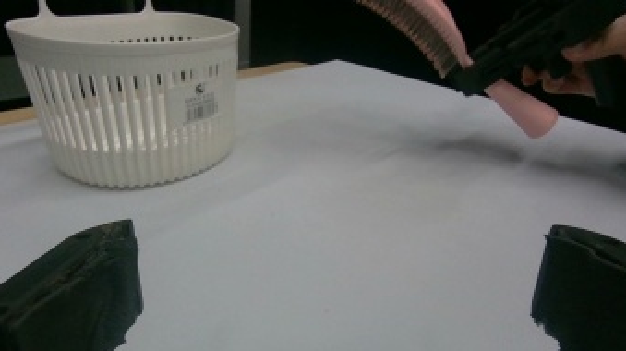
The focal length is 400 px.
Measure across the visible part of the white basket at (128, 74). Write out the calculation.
Real size ≈ 13.7 cm
Edges: (30, 94), (233, 94)
Size in pixels = 233 − 30 = 203 px
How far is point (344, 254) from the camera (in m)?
0.253
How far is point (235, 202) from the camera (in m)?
0.294
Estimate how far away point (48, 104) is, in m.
0.261
